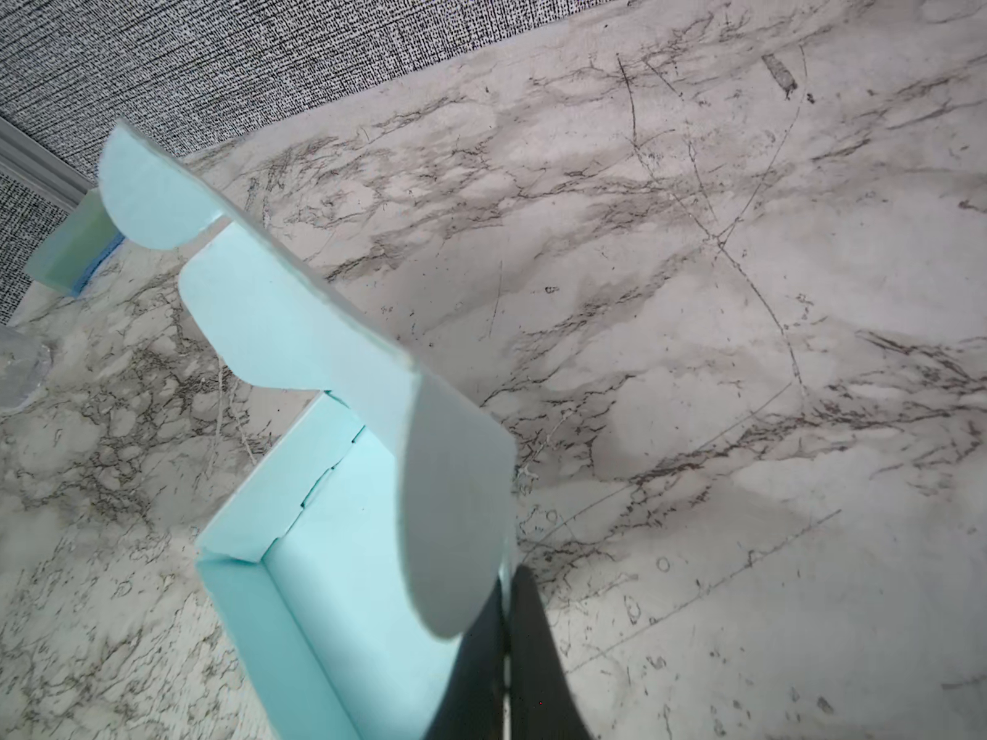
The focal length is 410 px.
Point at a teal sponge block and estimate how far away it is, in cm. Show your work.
Location: (70, 255)
Edge pixels: (57, 228), (99, 263)
Span in the image = sqrt((99 - 57)**2 + (263 - 228)**2) = 55 px
Real span ~ 5.8 cm
Distance from the camera = focal length * real span / span in the image = 410 * 5.8 / 55 = 43.2 cm
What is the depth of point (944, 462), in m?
0.17
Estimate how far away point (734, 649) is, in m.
0.16
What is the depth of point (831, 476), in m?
0.18
